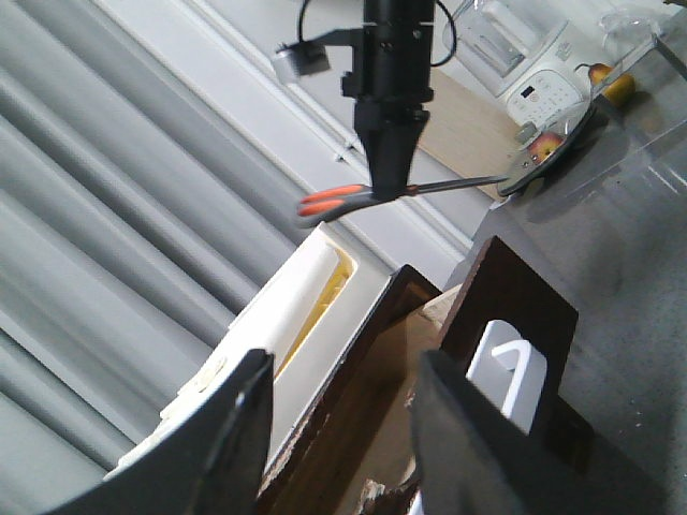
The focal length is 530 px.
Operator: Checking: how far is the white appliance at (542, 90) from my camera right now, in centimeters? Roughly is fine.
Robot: approximately 112 centimeters
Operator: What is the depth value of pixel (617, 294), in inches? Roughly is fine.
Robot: approximately 22 inches
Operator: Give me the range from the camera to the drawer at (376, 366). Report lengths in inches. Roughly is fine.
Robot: approximately 18 inches
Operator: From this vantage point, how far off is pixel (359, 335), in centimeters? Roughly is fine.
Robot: approximately 37 centimeters
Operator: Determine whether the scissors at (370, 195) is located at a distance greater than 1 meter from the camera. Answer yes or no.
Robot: no
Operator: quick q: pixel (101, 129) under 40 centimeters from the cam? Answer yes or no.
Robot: no
